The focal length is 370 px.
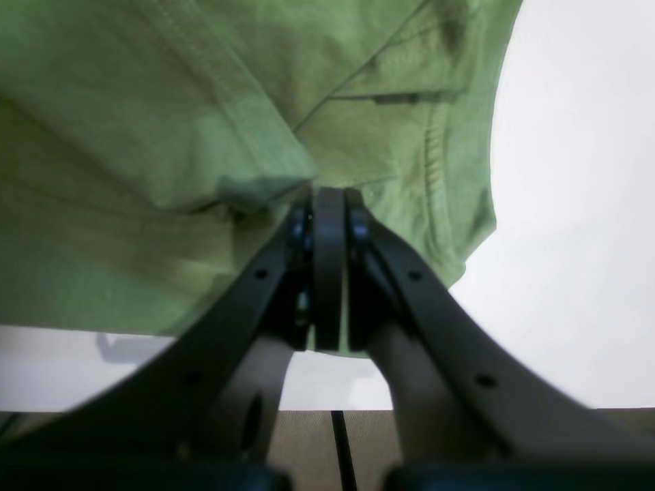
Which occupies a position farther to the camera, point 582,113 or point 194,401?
point 582,113

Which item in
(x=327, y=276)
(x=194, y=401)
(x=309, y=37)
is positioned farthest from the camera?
(x=309, y=37)

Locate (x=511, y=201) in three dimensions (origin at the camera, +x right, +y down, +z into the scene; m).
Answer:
(0.086, -0.021, 0.173)

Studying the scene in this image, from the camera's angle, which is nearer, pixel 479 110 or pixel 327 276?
pixel 327 276

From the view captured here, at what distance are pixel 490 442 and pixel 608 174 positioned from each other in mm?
181

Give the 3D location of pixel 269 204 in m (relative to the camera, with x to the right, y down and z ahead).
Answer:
(-0.022, -0.015, 0.143)

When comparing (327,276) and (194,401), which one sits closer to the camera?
(194,401)

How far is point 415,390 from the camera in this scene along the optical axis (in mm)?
72

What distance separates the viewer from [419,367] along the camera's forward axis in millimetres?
68

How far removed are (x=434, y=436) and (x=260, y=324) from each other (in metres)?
0.037

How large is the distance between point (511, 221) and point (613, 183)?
2.09 inches

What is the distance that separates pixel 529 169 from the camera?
0.553 ft

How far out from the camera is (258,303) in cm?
7.5

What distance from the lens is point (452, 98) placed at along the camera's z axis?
0.139 meters

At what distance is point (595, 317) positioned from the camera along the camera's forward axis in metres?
0.206

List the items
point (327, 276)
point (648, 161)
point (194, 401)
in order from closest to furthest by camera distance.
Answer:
point (194, 401) < point (327, 276) < point (648, 161)

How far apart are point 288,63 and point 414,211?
72 millimetres

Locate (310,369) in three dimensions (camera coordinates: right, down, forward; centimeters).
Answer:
(-0.9, 6.4, 19.5)

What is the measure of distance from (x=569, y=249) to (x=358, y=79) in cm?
13.9

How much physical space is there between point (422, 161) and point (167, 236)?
0.337 ft

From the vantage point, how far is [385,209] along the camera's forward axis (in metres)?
0.150

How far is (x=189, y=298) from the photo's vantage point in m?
0.153

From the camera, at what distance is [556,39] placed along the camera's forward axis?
15.0 cm
